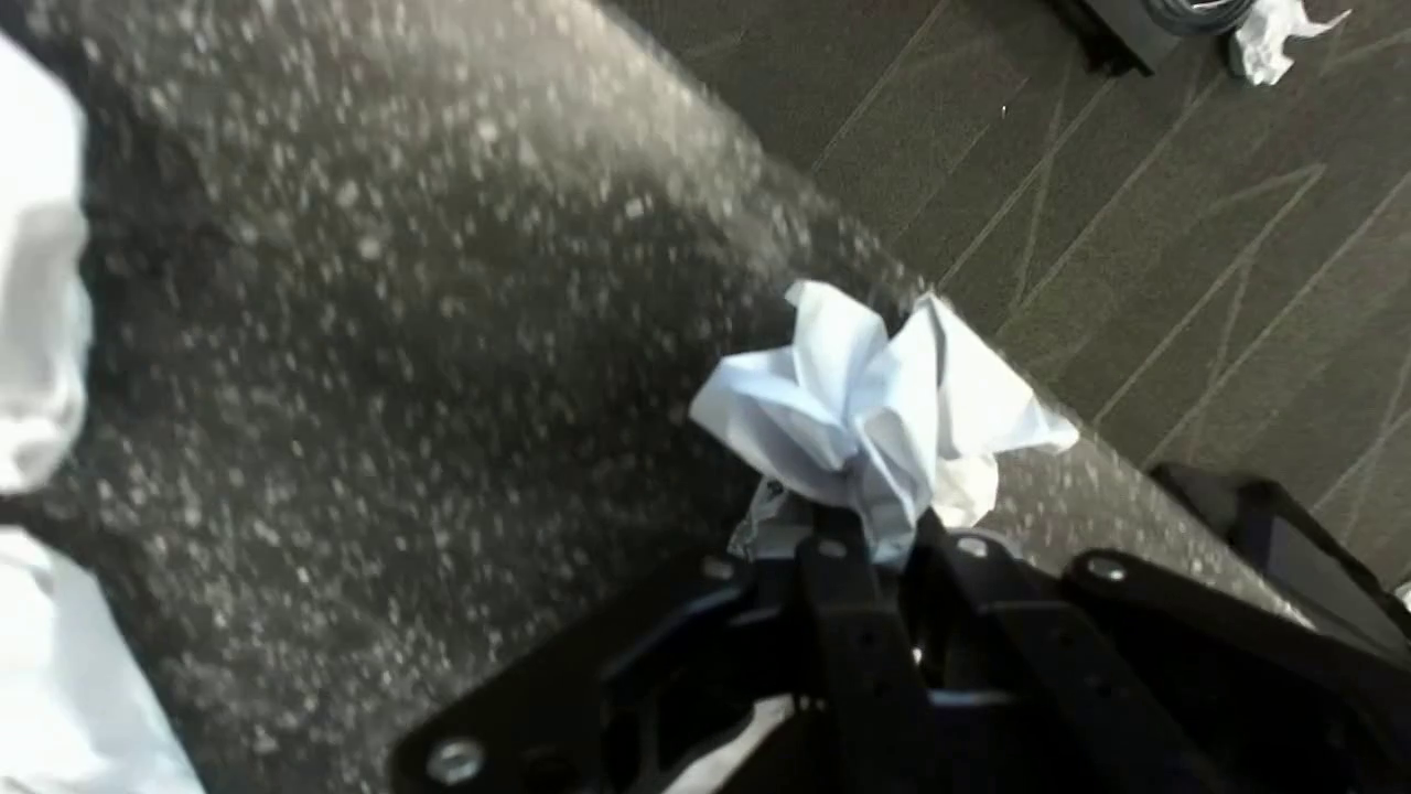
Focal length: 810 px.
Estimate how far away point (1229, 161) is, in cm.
107.4
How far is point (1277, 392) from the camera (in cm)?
116.0
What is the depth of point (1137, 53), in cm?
99.3
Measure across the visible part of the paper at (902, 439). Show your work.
Physical size ≈ 5.0 cm
Endpoints: (794, 337), (982, 515)
Apparent size = sqrt((982 - 794)^2 + (515 - 337)^2) = 259 px
